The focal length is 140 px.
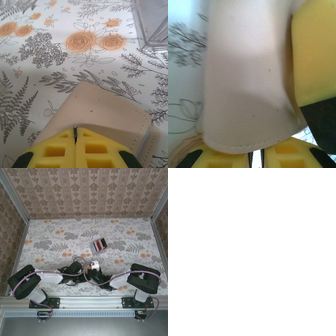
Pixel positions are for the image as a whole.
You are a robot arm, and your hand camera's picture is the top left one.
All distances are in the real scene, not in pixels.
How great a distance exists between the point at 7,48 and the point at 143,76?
7.07 inches

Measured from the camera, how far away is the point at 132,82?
0.133 metres

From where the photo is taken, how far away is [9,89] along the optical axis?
0.492ft

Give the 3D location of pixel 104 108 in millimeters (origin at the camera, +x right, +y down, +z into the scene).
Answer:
(14, 17, 97)

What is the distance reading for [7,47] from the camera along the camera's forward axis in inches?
7.37

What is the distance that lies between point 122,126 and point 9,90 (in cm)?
12.5

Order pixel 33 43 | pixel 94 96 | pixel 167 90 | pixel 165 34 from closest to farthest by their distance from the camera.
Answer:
1. pixel 94 96
2. pixel 167 90
3. pixel 165 34
4. pixel 33 43

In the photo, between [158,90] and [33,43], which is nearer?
[158,90]

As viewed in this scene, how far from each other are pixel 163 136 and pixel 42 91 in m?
0.114

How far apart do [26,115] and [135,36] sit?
0.148 metres

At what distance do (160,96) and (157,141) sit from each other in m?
0.038

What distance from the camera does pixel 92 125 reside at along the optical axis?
0.094 metres

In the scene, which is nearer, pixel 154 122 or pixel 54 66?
pixel 154 122

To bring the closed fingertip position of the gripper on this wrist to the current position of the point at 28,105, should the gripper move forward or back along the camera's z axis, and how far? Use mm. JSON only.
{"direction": "forward", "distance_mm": 43}

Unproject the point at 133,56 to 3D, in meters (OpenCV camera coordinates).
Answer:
(0.052, -0.029, 0.148)

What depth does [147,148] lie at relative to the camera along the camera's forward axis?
4.08 inches

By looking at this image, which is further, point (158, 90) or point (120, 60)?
point (120, 60)

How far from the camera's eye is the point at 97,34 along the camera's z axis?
0.173 metres

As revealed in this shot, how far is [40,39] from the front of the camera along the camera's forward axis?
185 mm

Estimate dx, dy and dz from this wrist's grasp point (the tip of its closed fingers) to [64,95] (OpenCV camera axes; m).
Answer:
(-0.013, -0.024, 0.043)

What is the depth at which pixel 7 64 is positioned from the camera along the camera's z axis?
6.70 inches

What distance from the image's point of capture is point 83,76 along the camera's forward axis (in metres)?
0.144

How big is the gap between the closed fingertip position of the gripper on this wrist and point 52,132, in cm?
1.9

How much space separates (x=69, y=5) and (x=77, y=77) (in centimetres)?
14.0

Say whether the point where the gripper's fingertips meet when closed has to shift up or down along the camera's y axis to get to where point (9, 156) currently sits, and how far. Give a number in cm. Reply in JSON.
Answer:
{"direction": "down", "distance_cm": 2.8}

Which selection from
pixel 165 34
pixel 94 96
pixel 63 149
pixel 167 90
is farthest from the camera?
pixel 165 34

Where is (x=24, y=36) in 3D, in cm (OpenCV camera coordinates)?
(-8.8, -7.0, 19.4)
